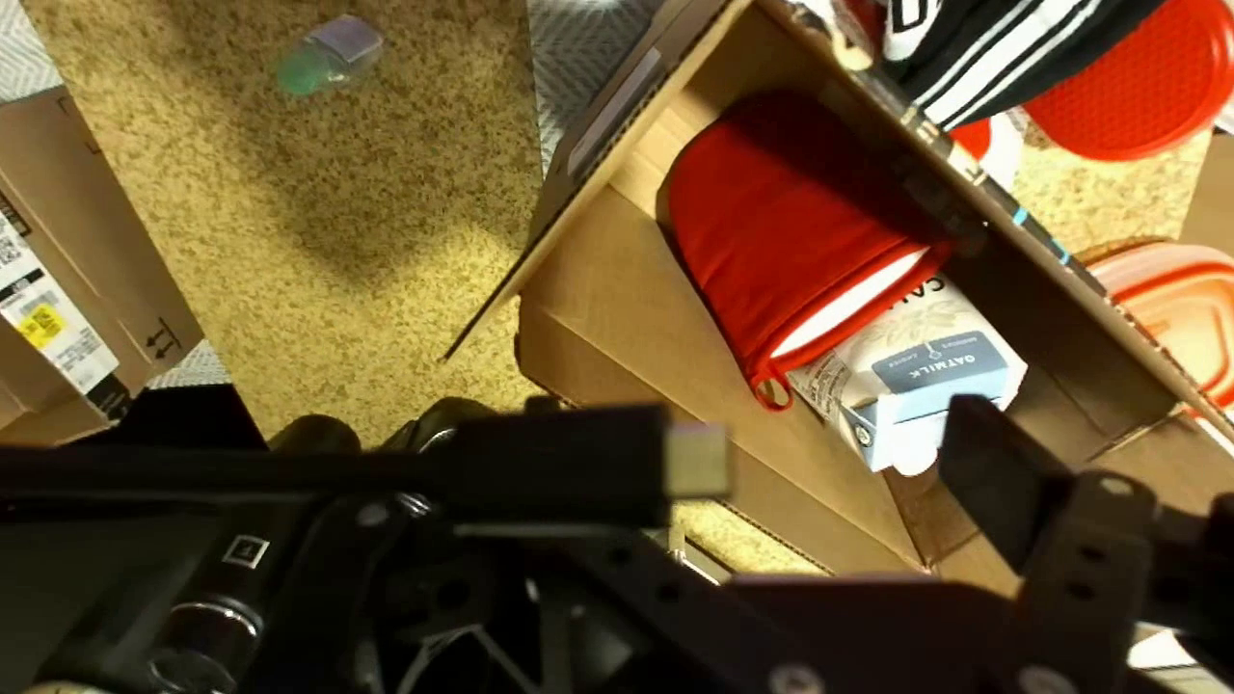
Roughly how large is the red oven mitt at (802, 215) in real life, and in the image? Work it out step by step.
True size ~ 14.3 cm
Edge pixels: (707, 303), (870, 155)
Apparent size = sqrt((870 - 707)**2 + (303 - 155)**2) = 220 px
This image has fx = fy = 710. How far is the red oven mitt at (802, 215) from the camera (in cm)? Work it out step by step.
Depth = focal length * true size / apparent size = 710 * 14.3 / 220 = 46.1 cm
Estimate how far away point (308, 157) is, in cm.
56.1
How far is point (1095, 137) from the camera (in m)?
0.467
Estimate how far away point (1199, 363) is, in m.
0.565
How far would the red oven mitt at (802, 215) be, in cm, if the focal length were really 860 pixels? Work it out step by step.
Depth = focal length * true size / apparent size = 860 * 14.3 / 220 = 55.9 cm
